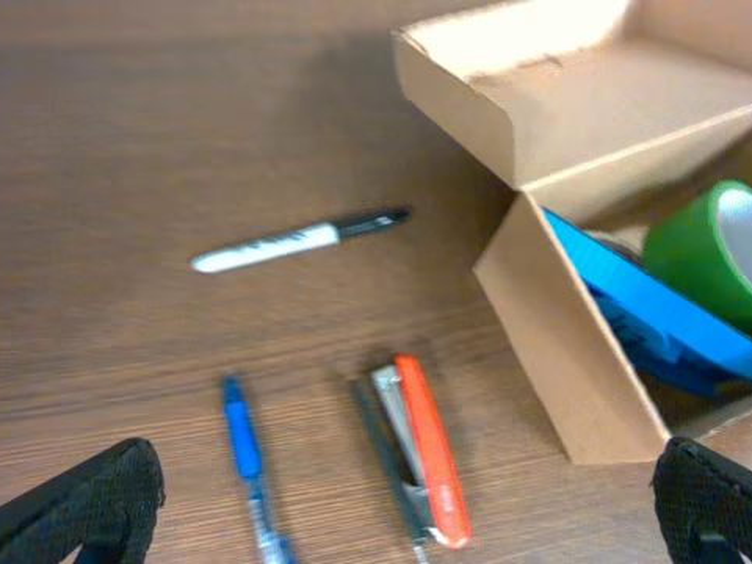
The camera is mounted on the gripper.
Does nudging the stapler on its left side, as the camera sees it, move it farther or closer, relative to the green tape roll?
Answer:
closer
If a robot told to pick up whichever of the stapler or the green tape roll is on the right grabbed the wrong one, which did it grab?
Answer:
the stapler
